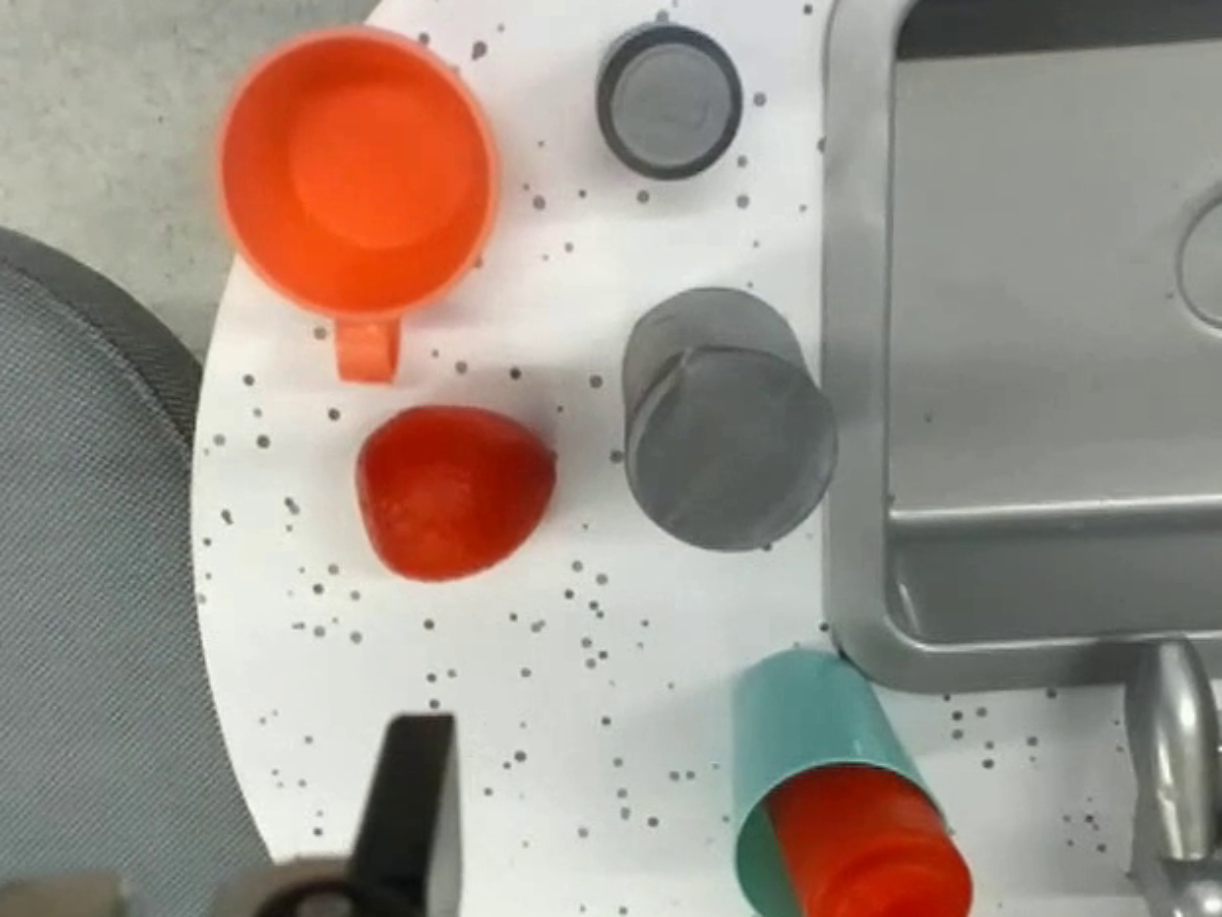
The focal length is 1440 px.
Hit the orange cup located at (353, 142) from its left side, as seen in the image: would it move toward the picture's middle?
Yes

If a bug swapped left and right in a detector, which object would it wrongly call the right one, the round grey block located at (731, 453) or the orange cup?
The orange cup

